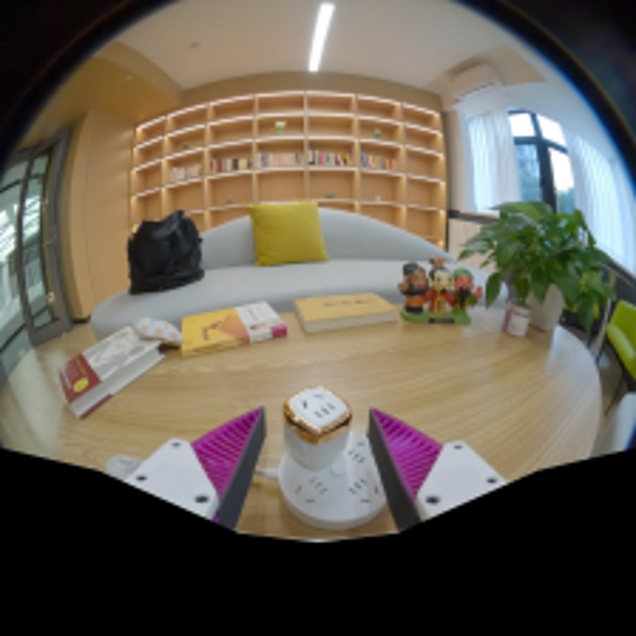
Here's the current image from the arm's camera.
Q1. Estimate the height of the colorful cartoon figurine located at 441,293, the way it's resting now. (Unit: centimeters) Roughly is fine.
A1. 13 centimeters

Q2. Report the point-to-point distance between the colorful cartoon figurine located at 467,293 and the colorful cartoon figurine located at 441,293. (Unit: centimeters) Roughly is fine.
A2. 6 centimeters

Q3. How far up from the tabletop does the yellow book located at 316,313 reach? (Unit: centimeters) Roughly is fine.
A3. 3 centimeters

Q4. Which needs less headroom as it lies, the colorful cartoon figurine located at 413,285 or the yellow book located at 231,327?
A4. The yellow book

